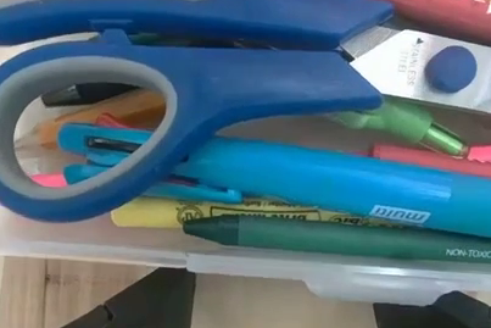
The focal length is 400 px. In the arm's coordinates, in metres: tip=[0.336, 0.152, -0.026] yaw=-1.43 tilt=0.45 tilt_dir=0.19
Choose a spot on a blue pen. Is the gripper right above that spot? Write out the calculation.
Blue pen: at (366, 201)
Where the gripper would land: (283, 272)
Error right in the image ≈ 0.013 m
Error up in the image ≈ 0.016 m
Image right, in the arm's axes = (cos(yaw), sin(yaw)) = (cos(-1.43), sin(-1.43)) = (0.140, -0.990)
Image up, in the arm's axes = (-sin(yaw), cos(yaw)) = (0.990, 0.140)
Move = error right × image right + error up × image up = 0.013 × (0.140, -0.990) + 0.016 × (0.990, 0.140) = (0.018, -0.011) m
New position = tip + move = (0.336, 0.152) + (0.018, -0.011) = (0.354, 0.141) m
Distance to move = √(0.018² + (-0.011)²) = 0.021 m
Lined up (within 0.02 m)? 0.021 ≥ 0.02, so no
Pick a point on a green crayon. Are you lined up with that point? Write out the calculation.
Green crayon: at (366, 240)
Where the gripper would land: (283, 272)
Error right in the image ≈ 0.015 m
Error up in the image ≈ 0.009 m
Image right, in the arm's axes = (cos(yaw), sin(yaw)) = (cos(-1.43), sin(-1.43)) = (0.140, -0.990)
Image up, in the arm's axes = (-sin(yaw), cos(yaw)) = (0.990, 0.140)
Move = error right × image right + error up × image up = 0.015 × (0.140, -0.990) + 0.009 × (0.990, 0.140) = (0.011, -0.014) m
New position = tip + move = (0.336, 0.152) + (0.011, -0.014) = (0.347, 0.138) m
Distance to move = √(0.011² + (-0.014)²) = 0.018 m
Lined up (within 0.02 m)? 0.018 < 0.02, so yes
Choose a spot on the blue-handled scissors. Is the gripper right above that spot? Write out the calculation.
Blue-handled scissors: at (183, 85)
Where the gripper would land: (283, 272)
Error right in the image ≈ -0.021 m
Error up in the image ≈ 0.036 m
Image right, in the arm's axes = (cos(yaw), sin(yaw)) = (cos(-1.43), sin(-1.43)) = (0.140, -0.990)
Image up, in the arm's axes = (-sin(yaw), cos(yaw)) = (0.990, 0.140)
Move = error right × image right + error up × image up = -0.021 × (0.140, -0.990) + 0.036 × (0.990, 0.140) = (0.033, 0.026) m
New position = tip + move = (0.336, 0.152) + (0.033, 0.026) = (0.369, 0.178) m
Distance to move = √(0.033² + 0.026²) = 0.042 m
Lined up (within 0.02 m)? 0.042 ≥ 0.02, so no
